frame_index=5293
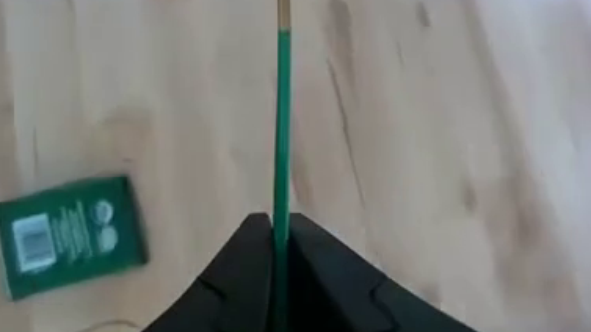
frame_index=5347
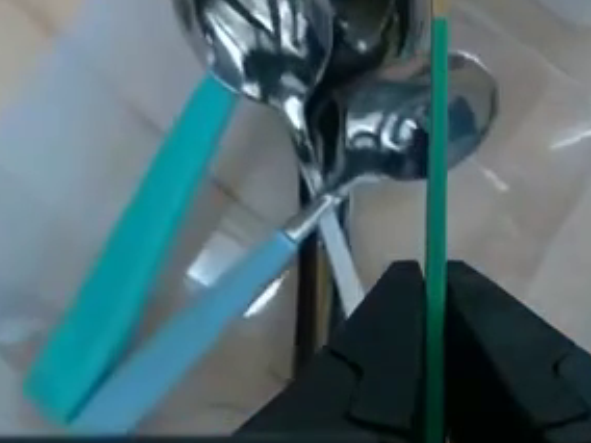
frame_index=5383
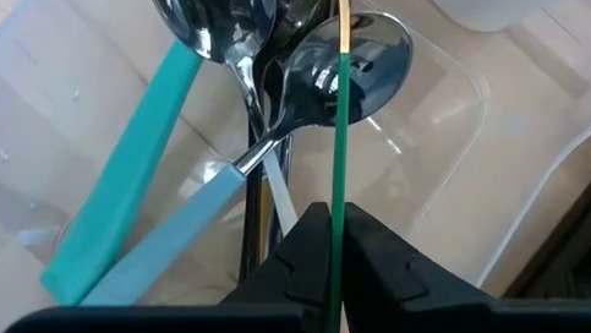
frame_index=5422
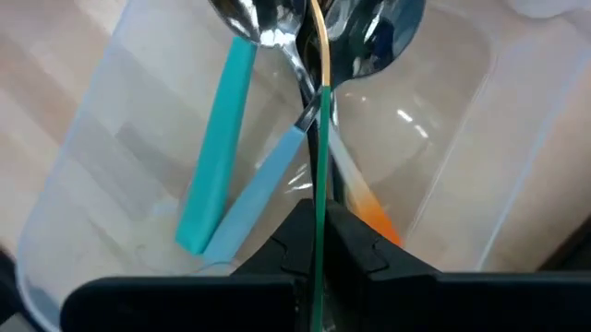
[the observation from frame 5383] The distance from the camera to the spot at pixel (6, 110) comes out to 7 in.
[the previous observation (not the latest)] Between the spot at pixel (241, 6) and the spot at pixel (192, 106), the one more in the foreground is the spot at pixel (241, 6).
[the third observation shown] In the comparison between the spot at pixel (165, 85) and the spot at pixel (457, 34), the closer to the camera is the spot at pixel (165, 85).
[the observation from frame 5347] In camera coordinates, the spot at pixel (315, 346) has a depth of 8 in.
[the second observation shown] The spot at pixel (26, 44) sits 9 in from the camera.
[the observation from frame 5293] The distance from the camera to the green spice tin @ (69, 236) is 11 in.
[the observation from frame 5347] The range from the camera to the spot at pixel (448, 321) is 3 in.
